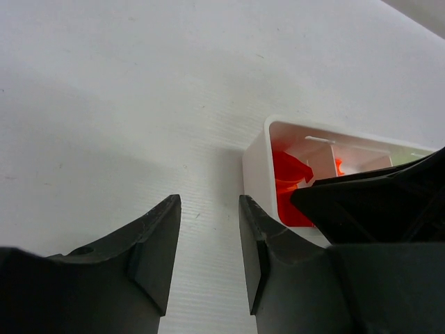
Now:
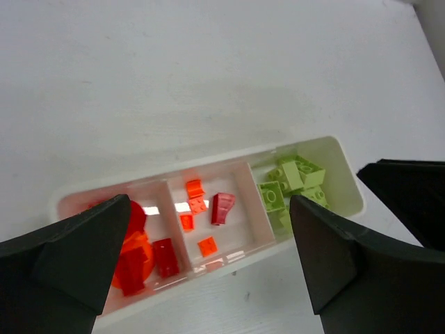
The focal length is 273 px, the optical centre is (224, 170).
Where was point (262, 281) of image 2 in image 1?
hidden
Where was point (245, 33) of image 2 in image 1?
[377, 59]
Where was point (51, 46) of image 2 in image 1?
[241, 23]
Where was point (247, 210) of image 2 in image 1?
hidden
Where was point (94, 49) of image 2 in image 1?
[269, 34]
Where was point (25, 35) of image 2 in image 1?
[225, 10]
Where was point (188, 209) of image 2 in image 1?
hidden
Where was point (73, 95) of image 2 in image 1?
[251, 62]
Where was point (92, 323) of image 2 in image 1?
on the gripper
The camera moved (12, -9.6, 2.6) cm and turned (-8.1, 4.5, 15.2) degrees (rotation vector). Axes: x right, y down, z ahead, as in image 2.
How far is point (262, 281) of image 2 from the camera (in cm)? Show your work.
In image 1: hidden, so can't triangulate
Estimated depth ≈ 29.2 cm
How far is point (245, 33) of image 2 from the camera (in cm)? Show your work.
In image 1: (377, 59)
Lens distortion: small
With the camera's turn undone = (377, 59) rotated by (8.1, -4.5, -15.2) degrees = (321, -20)
Shift in x = 321 - 245 = 76 px
Pixels from centre = 321 - 224 = 97 px
Depth = (focal length × move right - pixels from centre × move ahead) / shift = (273 × 12 - 97 × 2.6) / 76 = (3276 - 252.2) / 76 = 3023.8 / 76 = 39.8 cm
